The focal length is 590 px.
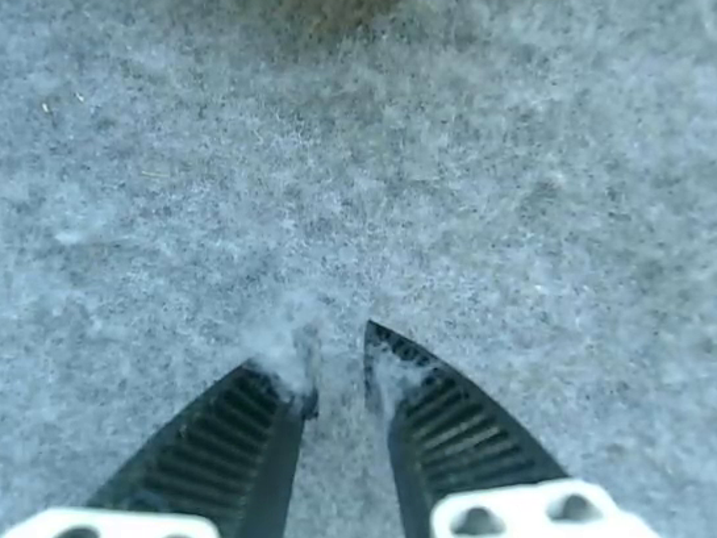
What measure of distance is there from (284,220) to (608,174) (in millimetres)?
71

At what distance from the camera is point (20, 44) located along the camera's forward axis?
0.450 feet

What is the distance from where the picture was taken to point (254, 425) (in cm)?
10.6

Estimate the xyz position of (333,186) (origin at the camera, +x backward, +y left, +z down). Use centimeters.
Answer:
(-13.2, 0.6, -1.8)

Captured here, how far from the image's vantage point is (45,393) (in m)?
0.135

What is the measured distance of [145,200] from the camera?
13.4cm

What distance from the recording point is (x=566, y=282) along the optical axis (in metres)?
0.128

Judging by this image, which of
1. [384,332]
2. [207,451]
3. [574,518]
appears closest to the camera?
[574,518]

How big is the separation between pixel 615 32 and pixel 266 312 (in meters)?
0.097

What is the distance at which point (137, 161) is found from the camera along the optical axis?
5.30 inches

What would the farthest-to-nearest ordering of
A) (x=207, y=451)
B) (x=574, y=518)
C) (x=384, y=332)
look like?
(x=384, y=332) → (x=207, y=451) → (x=574, y=518)

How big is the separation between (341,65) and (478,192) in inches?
1.64

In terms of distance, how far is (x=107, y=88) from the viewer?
13.6 cm

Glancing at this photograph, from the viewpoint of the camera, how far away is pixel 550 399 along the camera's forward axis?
12.7cm

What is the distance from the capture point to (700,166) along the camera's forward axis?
0.126m

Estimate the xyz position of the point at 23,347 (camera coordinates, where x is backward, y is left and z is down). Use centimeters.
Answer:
(-13.6, 7.7, 1.8)

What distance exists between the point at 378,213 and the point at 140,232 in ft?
0.178

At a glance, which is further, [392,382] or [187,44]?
[187,44]

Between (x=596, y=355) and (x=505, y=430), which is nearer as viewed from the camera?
(x=505, y=430)

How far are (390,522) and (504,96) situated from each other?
0.095 meters

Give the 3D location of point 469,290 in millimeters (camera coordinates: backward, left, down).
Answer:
(-129, -24, 5)

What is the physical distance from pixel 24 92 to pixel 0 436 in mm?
79

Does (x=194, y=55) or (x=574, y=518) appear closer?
(x=574, y=518)
